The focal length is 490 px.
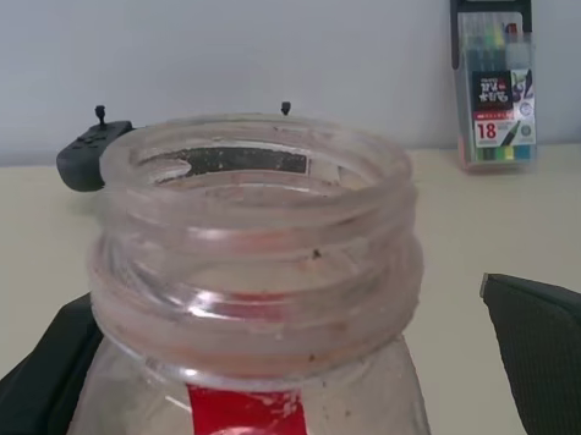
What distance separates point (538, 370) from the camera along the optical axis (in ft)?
0.260

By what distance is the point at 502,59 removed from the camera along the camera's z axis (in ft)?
1.625

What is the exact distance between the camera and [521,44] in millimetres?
501

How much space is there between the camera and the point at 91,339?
70mm

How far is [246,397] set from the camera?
0.212 feet

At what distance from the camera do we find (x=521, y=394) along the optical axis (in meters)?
0.084

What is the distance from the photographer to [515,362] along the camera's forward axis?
0.087 m

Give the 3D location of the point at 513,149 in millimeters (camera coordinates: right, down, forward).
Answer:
(221, -67, 488)

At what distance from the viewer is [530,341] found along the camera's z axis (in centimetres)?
8.3

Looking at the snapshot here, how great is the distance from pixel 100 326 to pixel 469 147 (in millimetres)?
478

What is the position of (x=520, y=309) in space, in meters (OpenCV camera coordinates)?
(0.041, 0.017, 0.087)

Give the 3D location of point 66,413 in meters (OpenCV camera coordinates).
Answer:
(-0.030, 0.026, 0.062)

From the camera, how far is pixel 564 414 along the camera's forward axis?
0.235ft
